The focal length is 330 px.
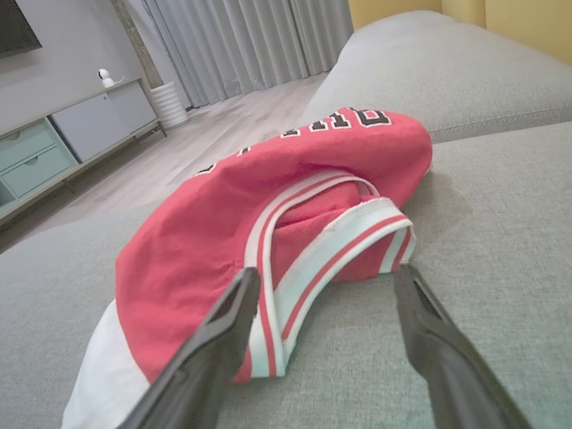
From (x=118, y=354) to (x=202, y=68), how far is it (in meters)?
3.95

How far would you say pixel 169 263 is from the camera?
18.0 cm

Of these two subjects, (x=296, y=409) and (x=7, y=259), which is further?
(x=7, y=259)

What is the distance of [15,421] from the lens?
0.21 m

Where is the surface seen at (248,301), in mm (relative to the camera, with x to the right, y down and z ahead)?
(-11, 25, 95)

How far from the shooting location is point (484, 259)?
18.1 cm

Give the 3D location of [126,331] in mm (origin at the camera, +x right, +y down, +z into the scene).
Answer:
(-80, 59, 172)

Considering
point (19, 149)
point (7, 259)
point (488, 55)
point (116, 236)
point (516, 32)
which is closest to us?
point (116, 236)

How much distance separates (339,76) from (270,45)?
276.8 centimetres

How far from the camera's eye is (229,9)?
3371mm

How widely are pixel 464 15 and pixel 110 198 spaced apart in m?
1.99

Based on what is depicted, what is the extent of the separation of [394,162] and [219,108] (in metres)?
3.46

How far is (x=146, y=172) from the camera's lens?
2224mm

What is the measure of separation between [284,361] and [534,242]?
158 millimetres

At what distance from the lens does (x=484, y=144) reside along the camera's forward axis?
1.042 ft

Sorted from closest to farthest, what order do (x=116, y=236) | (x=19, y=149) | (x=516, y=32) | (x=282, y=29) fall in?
(x=116, y=236)
(x=516, y=32)
(x=19, y=149)
(x=282, y=29)

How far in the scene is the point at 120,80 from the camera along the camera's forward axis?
2790 millimetres

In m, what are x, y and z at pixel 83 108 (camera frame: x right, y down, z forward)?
(-1.289, -0.668, 2.343)

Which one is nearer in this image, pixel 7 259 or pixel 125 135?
pixel 7 259

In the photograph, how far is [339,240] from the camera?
17.9cm

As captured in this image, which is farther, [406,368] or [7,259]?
[7,259]

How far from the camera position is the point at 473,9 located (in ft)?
4.39

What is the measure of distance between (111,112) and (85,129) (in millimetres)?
275
